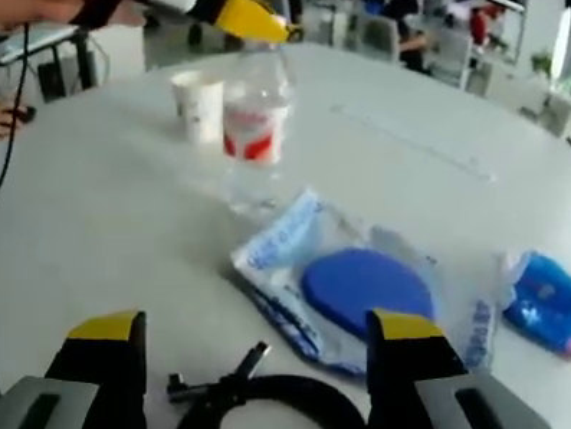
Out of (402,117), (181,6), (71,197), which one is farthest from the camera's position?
(402,117)

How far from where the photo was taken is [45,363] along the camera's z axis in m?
0.143

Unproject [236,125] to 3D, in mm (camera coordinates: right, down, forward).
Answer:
(-37, -67, 224)

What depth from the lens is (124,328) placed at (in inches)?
3.48

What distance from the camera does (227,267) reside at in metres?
0.240

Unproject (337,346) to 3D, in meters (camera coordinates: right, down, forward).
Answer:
(0.037, 0.091, 0.195)

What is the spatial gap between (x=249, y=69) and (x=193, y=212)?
14.4 centimetres

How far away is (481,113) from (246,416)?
0.843m

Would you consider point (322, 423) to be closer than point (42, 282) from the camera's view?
Yes

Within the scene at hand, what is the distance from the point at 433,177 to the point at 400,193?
8.0 centimetres

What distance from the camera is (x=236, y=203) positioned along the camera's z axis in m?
0.298

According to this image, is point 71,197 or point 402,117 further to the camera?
point 402,117

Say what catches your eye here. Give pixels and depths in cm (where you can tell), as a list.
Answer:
- white table (117,216): 26.2 cm
- paper cup (200,105): 34.7 cm
- bottle (258,127): 22.2 cm
- crumpled blue packet (553,303)
- blue disc (367,285): 22.3 cm

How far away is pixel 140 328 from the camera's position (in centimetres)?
9.7

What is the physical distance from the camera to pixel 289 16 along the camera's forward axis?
2.380 metres

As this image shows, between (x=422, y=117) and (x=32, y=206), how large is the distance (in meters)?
0.664

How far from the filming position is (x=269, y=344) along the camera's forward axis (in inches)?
7.62

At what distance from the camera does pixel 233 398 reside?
149mm
